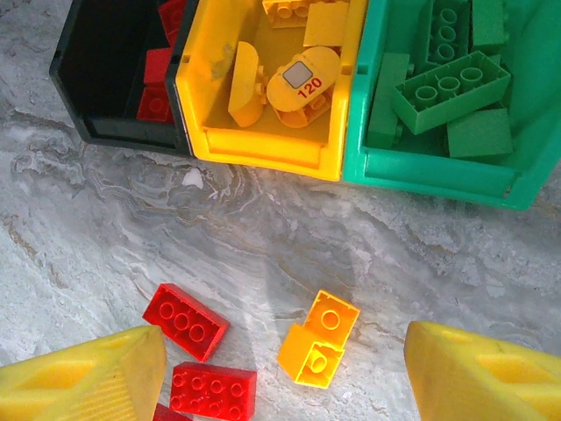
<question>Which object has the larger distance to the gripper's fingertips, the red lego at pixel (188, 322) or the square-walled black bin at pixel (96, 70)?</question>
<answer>The square-walled black bin</answer>
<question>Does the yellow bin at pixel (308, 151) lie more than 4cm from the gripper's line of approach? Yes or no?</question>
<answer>No</answer>
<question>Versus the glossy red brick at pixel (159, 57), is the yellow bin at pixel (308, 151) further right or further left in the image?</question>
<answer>Right</answer>
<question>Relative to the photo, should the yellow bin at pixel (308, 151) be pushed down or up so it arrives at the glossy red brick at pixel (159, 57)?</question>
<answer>Up</answer>
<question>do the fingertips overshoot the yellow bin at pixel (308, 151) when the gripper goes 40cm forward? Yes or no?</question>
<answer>Yes</answer>
